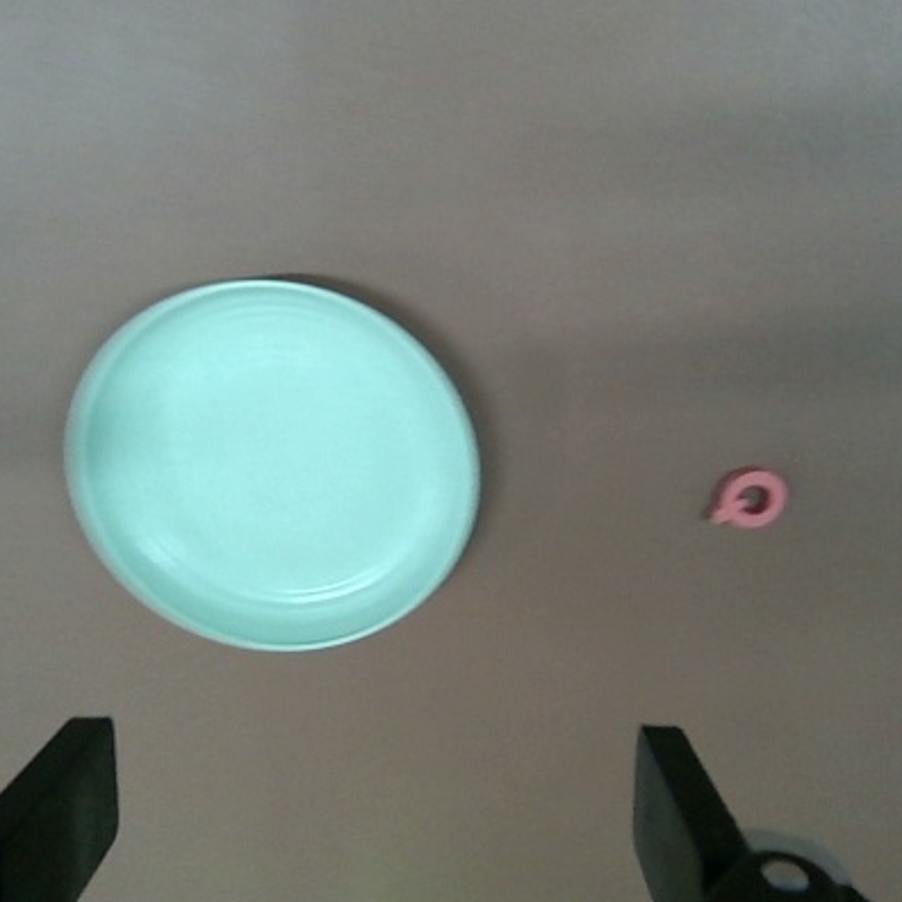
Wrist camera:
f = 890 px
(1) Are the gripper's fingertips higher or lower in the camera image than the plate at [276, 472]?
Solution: lower
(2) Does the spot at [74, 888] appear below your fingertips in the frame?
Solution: yes
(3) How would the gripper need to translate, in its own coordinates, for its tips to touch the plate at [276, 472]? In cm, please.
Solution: left 7.1 cm / up 1.7 cm / forward 29.8 cm
